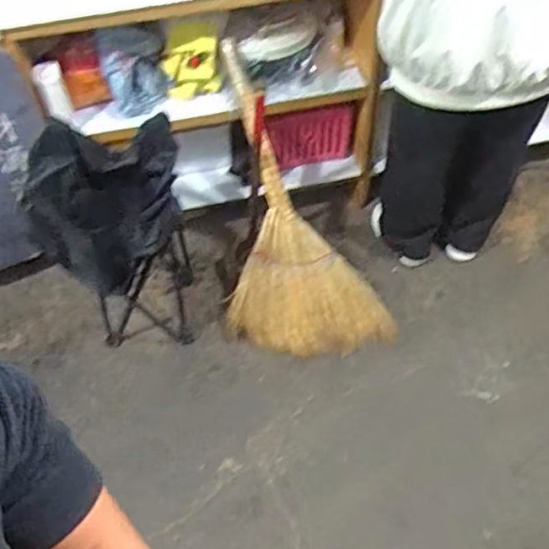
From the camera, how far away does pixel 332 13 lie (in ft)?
5.17

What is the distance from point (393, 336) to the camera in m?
1.69

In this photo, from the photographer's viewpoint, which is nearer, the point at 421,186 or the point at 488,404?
the point at 488,404

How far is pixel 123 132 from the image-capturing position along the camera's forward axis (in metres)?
1.54

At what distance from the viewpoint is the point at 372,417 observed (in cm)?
157.2

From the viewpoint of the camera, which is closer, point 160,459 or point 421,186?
point 160,459

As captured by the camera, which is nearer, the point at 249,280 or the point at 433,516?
the point at 433,516

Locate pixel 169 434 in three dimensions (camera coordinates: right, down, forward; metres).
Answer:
(-0.277, 0.424, 1.610)

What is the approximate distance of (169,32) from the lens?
4.648 feet

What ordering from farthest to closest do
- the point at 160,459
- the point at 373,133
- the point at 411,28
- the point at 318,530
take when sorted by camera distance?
the point at 373,133
the point at 160,459
the point at 318,530
the point at 411,28

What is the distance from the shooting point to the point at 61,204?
1.46 metres

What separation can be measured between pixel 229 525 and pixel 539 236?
50.09 inches

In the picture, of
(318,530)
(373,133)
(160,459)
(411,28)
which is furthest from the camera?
(373,133)

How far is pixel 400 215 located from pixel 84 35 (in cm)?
101.4

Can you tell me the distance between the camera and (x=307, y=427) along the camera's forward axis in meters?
1.57

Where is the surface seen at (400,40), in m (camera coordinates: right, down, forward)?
(0.264, -0.487, 1.265)

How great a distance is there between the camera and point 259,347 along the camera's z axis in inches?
66.60

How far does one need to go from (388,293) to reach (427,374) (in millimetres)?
361

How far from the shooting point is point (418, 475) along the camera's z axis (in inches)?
58.91

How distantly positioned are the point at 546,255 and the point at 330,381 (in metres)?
0.82

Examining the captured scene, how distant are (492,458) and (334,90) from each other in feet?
3.36

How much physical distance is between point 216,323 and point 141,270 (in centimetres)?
28.6

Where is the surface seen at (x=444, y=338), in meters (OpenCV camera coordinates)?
(0.476, 0.179, 1.701)
